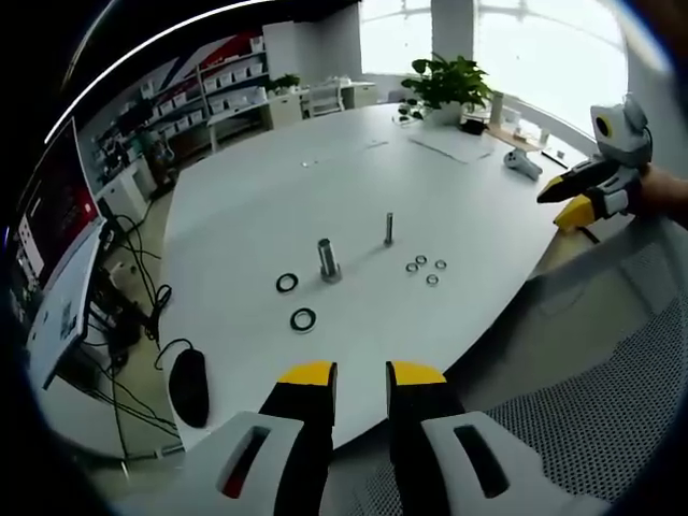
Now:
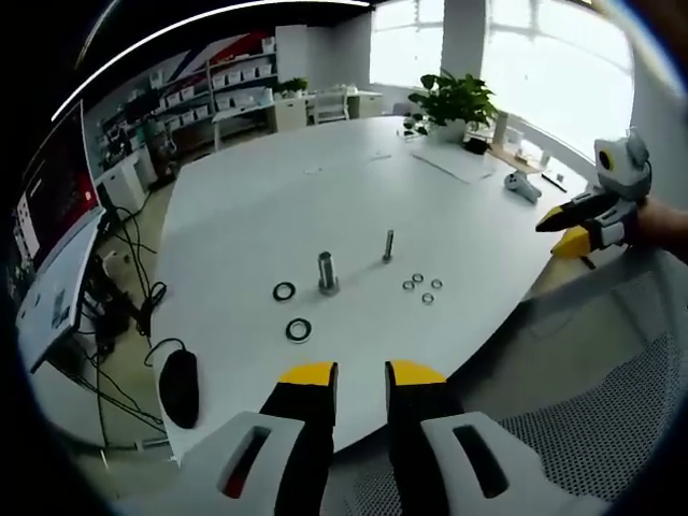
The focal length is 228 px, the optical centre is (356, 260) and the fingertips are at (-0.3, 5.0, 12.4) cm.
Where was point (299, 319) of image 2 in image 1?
[304, 309]
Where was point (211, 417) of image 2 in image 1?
[220, 415]
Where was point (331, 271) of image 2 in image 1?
[332, 258]
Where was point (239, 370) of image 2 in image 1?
[245, 365]
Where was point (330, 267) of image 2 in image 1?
[330, 253]
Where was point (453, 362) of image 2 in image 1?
[457, 348]
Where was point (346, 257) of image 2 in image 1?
[347, 245]
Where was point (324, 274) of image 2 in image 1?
[325, 261]
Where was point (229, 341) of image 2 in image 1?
[235, 337]
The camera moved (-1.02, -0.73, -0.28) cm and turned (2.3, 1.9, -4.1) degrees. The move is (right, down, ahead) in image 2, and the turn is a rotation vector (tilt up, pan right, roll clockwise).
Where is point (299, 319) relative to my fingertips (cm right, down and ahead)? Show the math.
Same point in image 1: (304, 309)
Lens distortion: small
Without the rotation = (304, 309) rotated by (-2.3, -1.9, 4.1) degrees = (292, 315)
Shift in x = 292 − 299 = -7 px, too small to triangulate
Depth by eye ≈ 30.5 cm
Right of the camera ≈ -8.0 cm
Down from the camera ≈ 8.3 cm
From the fingertips = (right, down, depth) − fingertips = (-8.0, 8.3, 30.5) − (-0.3, 5.0, 12.4) = (-7.7, 3.3, 18.1) cm
Between the fingers? no
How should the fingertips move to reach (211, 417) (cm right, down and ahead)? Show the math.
Same point in image 1: (220, 415)
Lens distortion: too large to triangulate
Depth by eye ≈ 19.4 cm
Right of the camera ≈ -18.8 cm
Down from the camera ≈ 20.4 cm
From the fingertips = (right, down, depth) − fingertips = (-18.8, 20.4, 19.4) − (-0.3, 5.0, 12.4) = (-18.5, 15.4, 7.0) cm
Between the fingers? no
